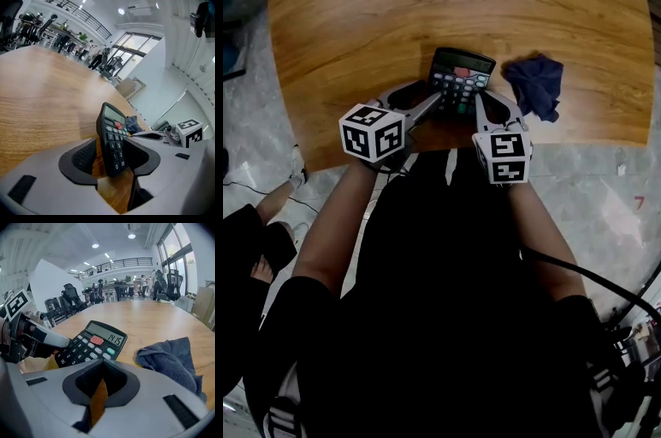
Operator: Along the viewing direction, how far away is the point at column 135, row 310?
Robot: 41.4 cm
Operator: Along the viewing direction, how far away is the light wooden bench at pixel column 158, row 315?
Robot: 28.9 cm
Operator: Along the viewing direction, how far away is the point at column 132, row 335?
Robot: 19.7 cm
